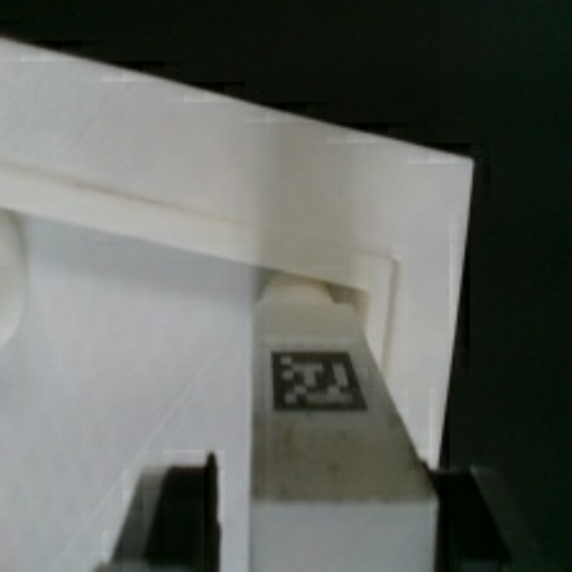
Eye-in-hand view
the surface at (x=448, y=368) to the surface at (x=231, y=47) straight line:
10 cm
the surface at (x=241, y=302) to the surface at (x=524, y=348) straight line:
11 cm
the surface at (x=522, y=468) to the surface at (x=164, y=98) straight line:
16 cm
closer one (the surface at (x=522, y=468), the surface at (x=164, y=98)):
The surface at (x=164, y=98)
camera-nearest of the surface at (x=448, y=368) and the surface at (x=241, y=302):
The surface at (x=448, y=368)
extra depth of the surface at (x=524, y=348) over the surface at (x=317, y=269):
4 cm
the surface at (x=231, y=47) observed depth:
14 cm
